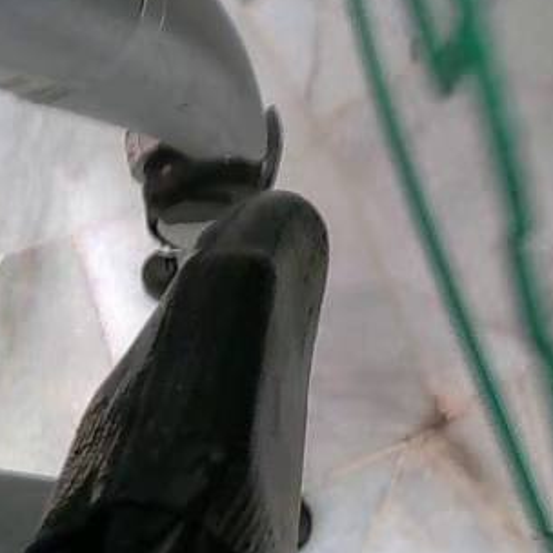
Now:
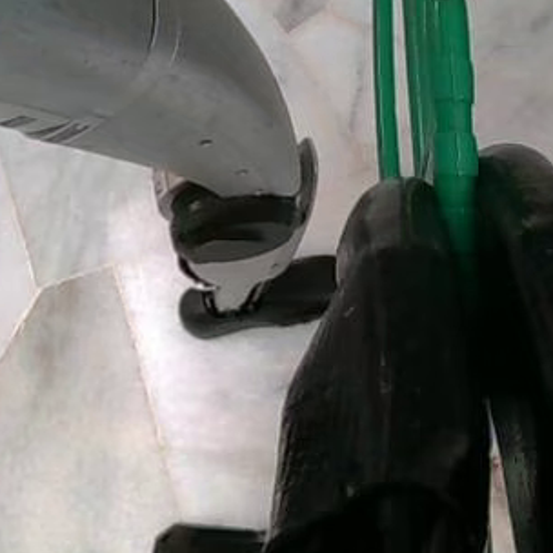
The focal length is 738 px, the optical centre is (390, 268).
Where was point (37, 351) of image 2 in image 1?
[0, 318]
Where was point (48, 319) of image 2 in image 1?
[10, 285]
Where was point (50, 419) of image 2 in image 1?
[14, 383]
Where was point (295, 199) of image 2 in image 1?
[262, 163]
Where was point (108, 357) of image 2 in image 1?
[71, 322]
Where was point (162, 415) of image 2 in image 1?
hidden
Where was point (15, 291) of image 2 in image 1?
out of view
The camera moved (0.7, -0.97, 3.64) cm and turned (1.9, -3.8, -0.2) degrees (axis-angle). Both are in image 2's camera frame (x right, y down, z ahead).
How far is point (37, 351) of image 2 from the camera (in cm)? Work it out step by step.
Match in image 1: (0, 318)
Lens distortion: small
Without the rotation = (0, 318) rotated by (-1.9, 3.8, 0.2) degrees = (59, 339)
Parallax in x = 59 - 37 = 22 px
Pixels from centre = 59 - 390 = -331 px
Depth = (focal length × move right - pixels from centre × move ahead) / parallax = (738 × 0.7 - (-331) × 3.64) / 22 = (516.6 - (-1204.84)) / 22 = 1721.44 / 22 = 78.2 cm
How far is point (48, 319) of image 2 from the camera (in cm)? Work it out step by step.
Match in image 1: (10, 285)
Lens distortion: small
Without the rotation = (10, 285) rotated by (-1.9, 3.8, 0.2) degrees = (69, 307)
Parallax in x = 69 - 48 = 21 px
Pixels from centre = 69 - 390 = -321 px
Depth = (focal length × move right - pixels from centre × move ahead) / parallax = (738 × 0.7 - (-321) × 3.64) / 21 = (516.6 - (-1168.44)) / 21 = 1685.04 / 21 = 80.2 cm
